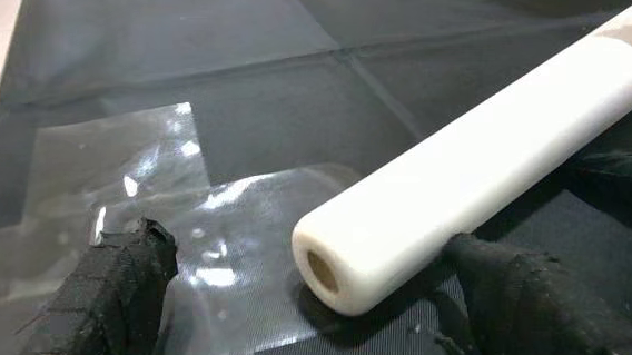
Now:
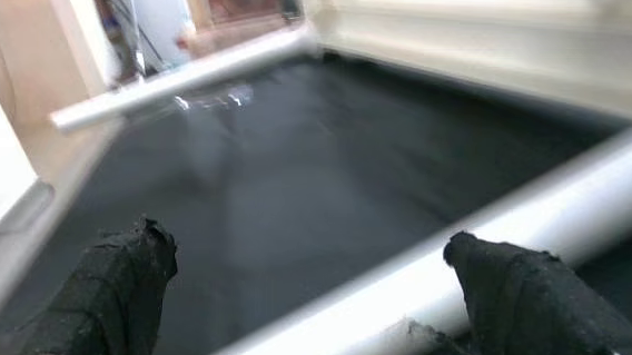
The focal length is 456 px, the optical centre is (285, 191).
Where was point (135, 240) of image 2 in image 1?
on the gripper
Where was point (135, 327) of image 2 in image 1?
on the gripper
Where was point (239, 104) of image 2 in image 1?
out of view
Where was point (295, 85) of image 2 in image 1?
out of view
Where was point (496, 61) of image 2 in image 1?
out of view
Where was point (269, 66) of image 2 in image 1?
out of view
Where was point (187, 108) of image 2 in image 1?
out of view
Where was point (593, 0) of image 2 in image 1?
out of view
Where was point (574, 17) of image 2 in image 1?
out of view
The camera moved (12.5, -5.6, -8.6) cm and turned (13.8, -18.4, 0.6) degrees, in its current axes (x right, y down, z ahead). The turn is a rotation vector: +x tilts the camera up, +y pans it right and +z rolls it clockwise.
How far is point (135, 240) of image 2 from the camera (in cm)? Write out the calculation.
In image 1: it moves with the camera, so can't triangulate
Depth by eye ≈ 8.7 cm
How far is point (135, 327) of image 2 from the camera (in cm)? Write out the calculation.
In image 1: it moves with the camera, so can't triangulate
Depth by eye ≈ 8.0 cm
